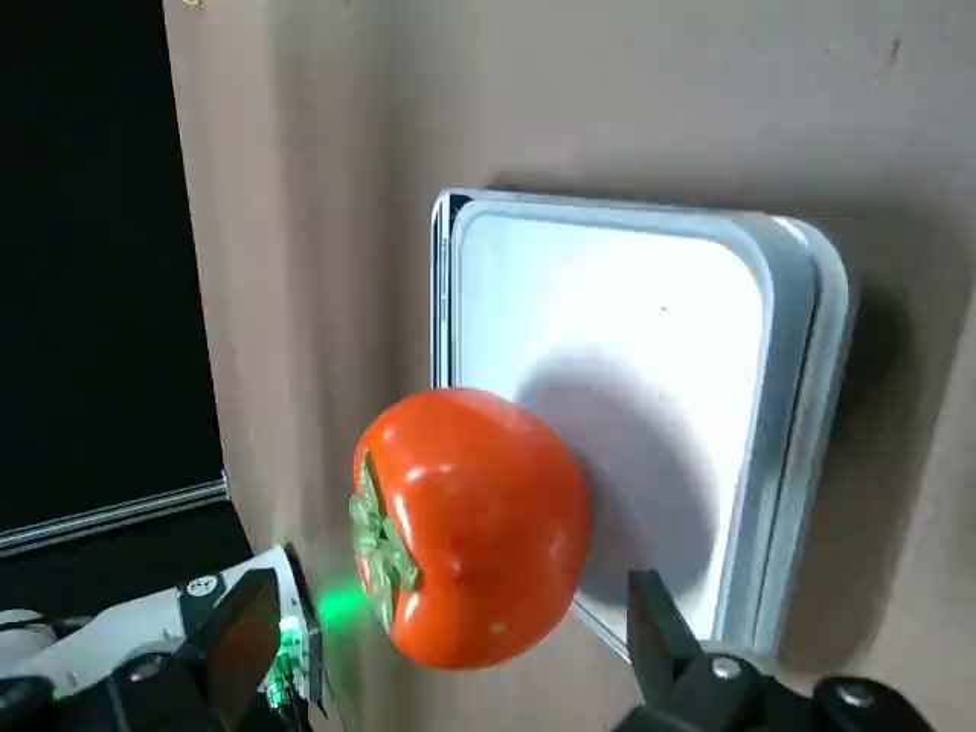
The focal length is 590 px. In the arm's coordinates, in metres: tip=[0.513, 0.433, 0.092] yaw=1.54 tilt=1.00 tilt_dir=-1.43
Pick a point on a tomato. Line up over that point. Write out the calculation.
Tomato: pixel (471, 525)
Spot straight below the gripper: (504, 557)
Offset right in the image ≈ -0.006 m
Offset up in the image ≈ 0.010 m
Image right, in the arm's axes = (cos(yaw), sin(yaw)) = (cos(1.54), sin(1.54)) = (0.031, 1.000)
Image up, in the arm's axes = (-sin(yaw), cos(yaw)) = (-1.000, 0.031)
Move = offset right × image right + offset up × image up = -0.006 × (0.031, 1.000) + 0.010 × (-1.000, 0.031) = (-0.010, -0.006) m
Target = tip + move = (0.513, 0.433) + (-0.010, -0.006) = (0.503, 0.427) m
Distance to move = √((-0.010)² + (-0.006)²) = 0.012 m
Lined up before moving (within 0.02 m)? 0.012 < 0.02, so yes
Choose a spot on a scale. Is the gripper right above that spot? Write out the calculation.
Scale: pixel (639, 351)
Spot straight below the gripper: (504, 557)
Offset right in the image ≈ 0.001 m
Offset up in the image ≈ 0.053 m
Image right, in the arm's axes = (cos(yaw), sin(yaw)) = (cos(1.54), sin(1.54)) = (0.031, 1.000)
Image up, in the arm's axes = (-sin(yaw), cos(yaw)) = (-1.000, 0.031)
Move = offset right × image right + offset up × image up = 0.001 × (0.031, 1.000) + 0.053 × (-1.000, 0.031) = (-0.053, 0.003) m
Target = tip + move = (0.513, 0.433) + (-0.053, 0.003) = (0.460, 0.436) m
Distance to move = √((-0.053)² + 0.003²) = 0.053 m
Lined up (within 0.02 m)? 0.053 ≥ 0.02, so no
